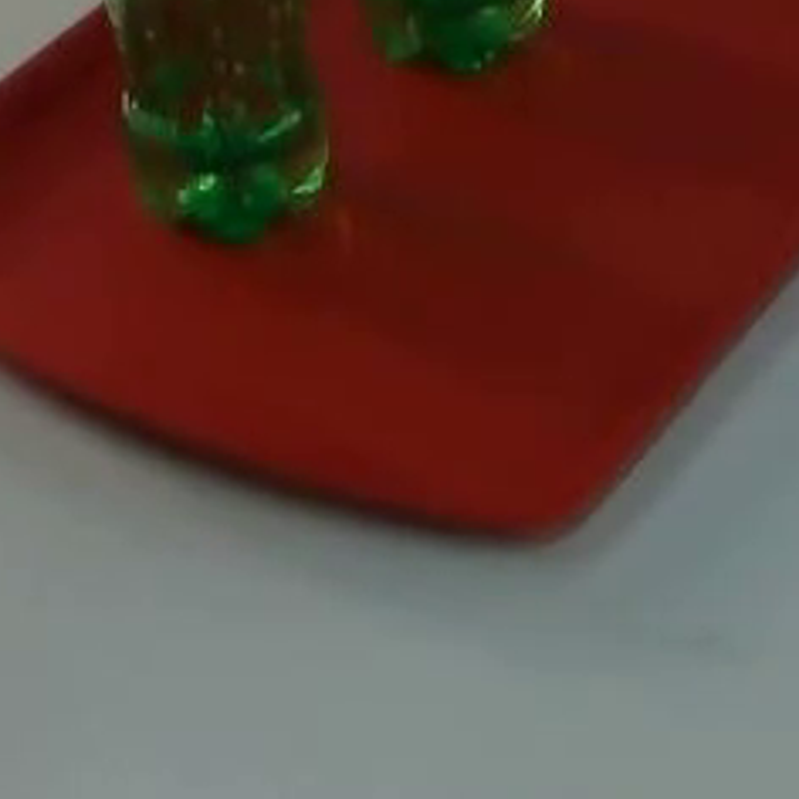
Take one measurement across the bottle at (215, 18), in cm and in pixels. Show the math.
Actual span ≈ 5.3 cm
Edge pixels: (116, 30), (305, 9)
Span in pixels = √((305 − 116)² + (30 − 9)²) = 190 px
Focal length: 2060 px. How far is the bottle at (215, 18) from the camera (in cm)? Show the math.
Distance = focal length × actual span / span in pixels = 2060 × 5.3 / 190 = 57.5 cm
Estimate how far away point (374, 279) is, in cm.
61.5
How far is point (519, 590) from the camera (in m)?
0.53
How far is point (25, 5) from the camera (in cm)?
72.7
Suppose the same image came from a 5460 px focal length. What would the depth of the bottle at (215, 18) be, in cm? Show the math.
Distance = focal length × actual span / span in pixels = 5460 × 5.3 / 190 = 152.3 cm
